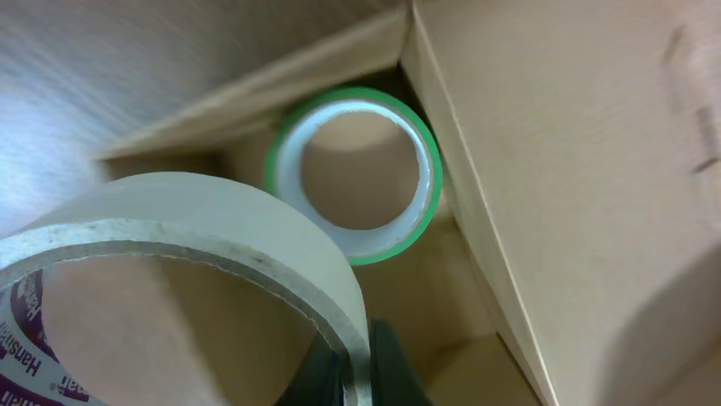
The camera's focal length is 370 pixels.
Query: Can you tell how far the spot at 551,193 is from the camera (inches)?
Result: 5.8 inches
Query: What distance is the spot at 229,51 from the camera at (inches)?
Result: 9.1 inches
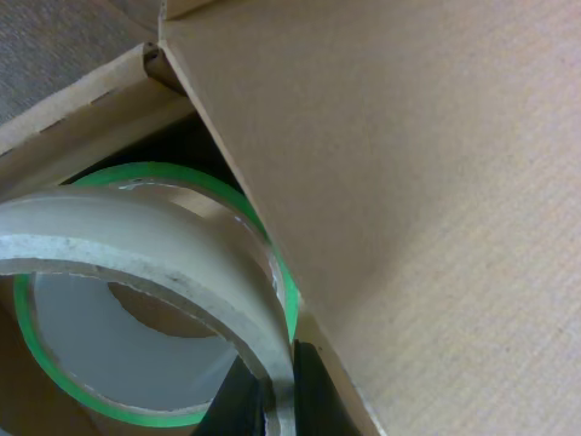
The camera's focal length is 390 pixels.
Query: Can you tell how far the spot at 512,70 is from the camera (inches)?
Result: 3.8 inches
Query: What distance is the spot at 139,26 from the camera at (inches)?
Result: 6.1 inches
